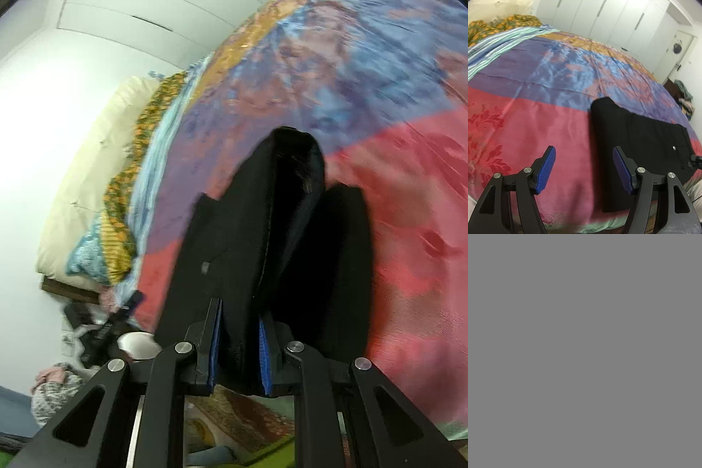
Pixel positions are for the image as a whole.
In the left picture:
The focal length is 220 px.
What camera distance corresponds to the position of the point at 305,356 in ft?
0.212

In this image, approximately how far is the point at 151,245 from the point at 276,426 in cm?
78.8

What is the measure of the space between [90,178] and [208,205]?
43.05 inches

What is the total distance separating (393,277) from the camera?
0.129 metres

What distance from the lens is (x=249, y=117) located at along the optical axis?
1.353ft

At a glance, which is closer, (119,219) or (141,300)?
(141,300)

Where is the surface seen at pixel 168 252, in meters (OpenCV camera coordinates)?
(-0.164, 0.046, 0.539)

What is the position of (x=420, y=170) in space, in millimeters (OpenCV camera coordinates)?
(155, -56, 131)

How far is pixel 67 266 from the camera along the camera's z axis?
0.926 meters

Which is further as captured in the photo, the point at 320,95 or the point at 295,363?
the point at 320,95

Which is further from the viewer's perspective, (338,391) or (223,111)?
(223,111)

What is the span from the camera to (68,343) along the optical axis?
927 millimetres

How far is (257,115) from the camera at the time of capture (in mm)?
389

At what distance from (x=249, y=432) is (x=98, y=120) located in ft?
6.344

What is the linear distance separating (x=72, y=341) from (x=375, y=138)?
1539 millimetres

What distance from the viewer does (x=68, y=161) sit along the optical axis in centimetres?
107.1

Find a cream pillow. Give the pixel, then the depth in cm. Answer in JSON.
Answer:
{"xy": [90, 170], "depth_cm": 107.0}

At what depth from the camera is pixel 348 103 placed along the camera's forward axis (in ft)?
0.712
